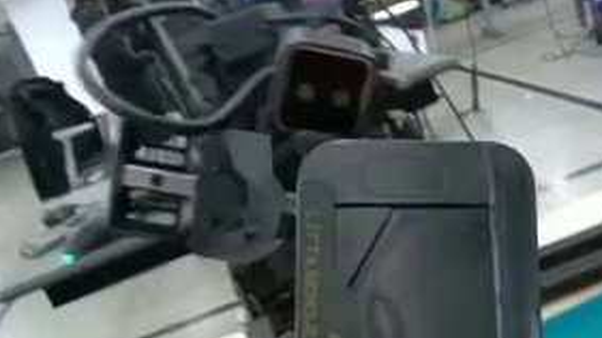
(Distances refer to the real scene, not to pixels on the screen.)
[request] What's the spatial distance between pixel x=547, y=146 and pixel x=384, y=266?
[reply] Around 372.2 cm.
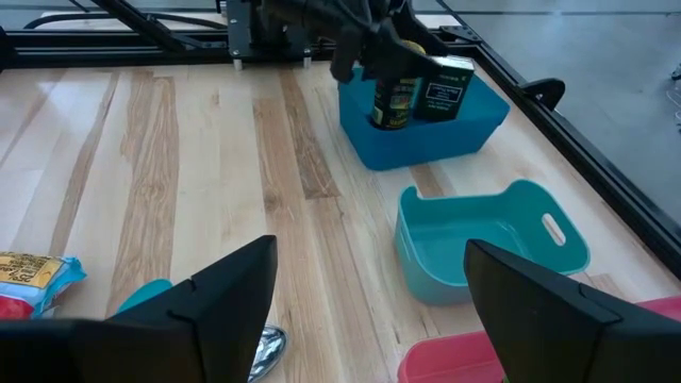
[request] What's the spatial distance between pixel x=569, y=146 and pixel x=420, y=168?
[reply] Around 21.6 cm.
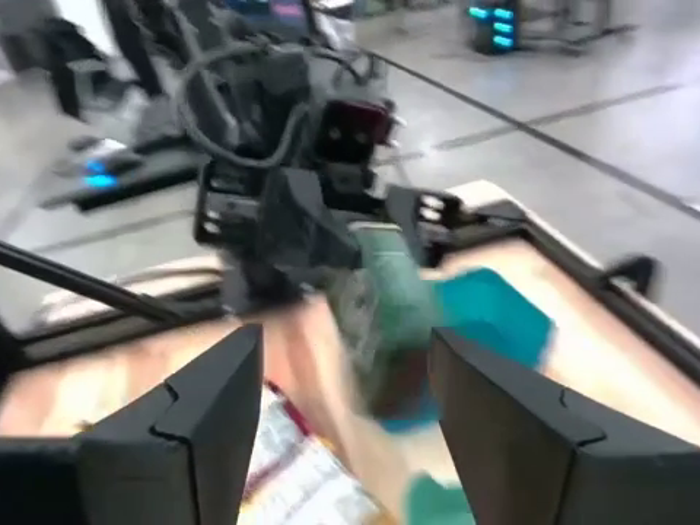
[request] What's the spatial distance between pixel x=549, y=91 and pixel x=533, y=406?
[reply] Around 421.1 cm.
